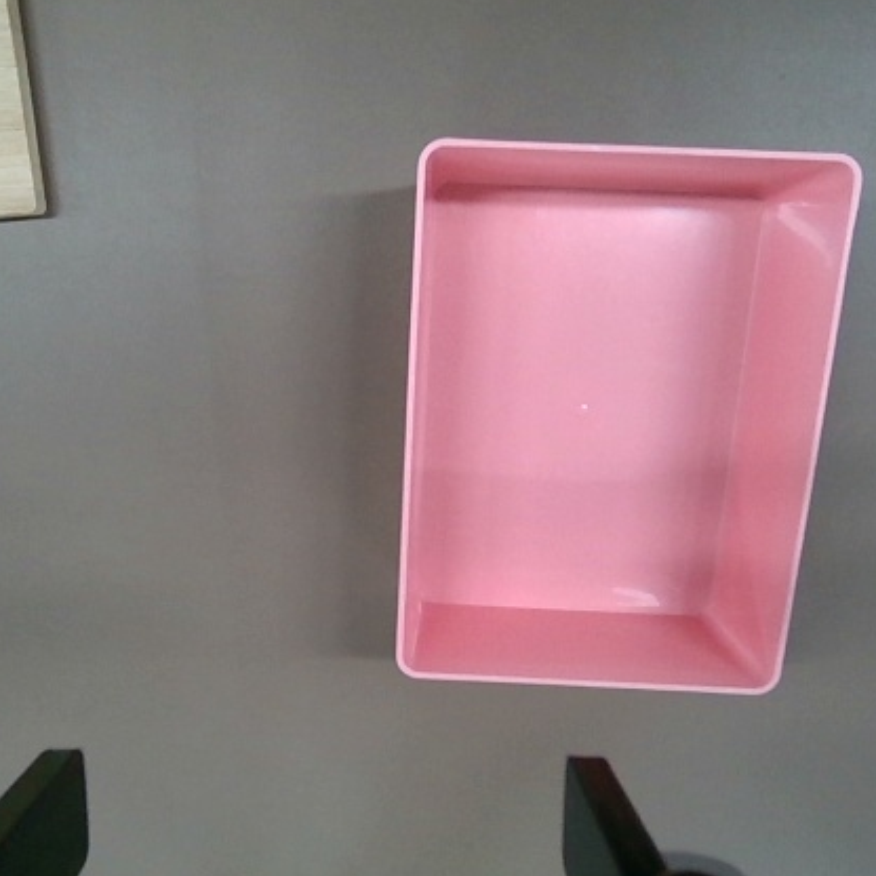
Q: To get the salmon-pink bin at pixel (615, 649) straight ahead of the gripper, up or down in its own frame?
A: down
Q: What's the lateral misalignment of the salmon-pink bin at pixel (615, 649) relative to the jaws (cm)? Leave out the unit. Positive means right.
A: 16.9
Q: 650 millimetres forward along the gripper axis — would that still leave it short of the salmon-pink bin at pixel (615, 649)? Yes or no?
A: no
